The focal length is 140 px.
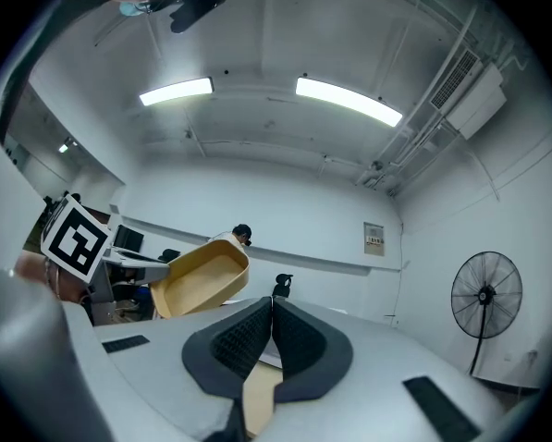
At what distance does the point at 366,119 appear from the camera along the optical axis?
1.577 meters

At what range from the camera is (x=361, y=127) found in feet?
5.599

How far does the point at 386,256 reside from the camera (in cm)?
205.9

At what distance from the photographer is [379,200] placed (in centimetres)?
244.2

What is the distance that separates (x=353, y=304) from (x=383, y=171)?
235.9 centimetres

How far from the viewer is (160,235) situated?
2.032 m

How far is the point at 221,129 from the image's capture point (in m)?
2.172

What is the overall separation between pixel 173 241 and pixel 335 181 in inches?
121.58

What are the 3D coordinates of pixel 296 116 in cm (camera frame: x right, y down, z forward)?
(30.9, -157.1, 182.5)

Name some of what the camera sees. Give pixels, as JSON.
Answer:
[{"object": "container", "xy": [201, 278]}]

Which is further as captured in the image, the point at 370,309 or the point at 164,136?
the point at 164,136

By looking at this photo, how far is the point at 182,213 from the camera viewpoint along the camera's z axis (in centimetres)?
212.2

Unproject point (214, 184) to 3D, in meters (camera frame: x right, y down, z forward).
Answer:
(-1.099, -0.655, 2.323)

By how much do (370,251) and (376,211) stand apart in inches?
32.63

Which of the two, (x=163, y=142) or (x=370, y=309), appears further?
(x=163, y=142)

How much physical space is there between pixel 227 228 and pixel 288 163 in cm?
159.3

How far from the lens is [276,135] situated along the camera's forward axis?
2181 millimetres
